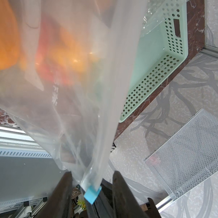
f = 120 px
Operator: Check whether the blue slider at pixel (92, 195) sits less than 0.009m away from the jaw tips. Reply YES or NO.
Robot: NO
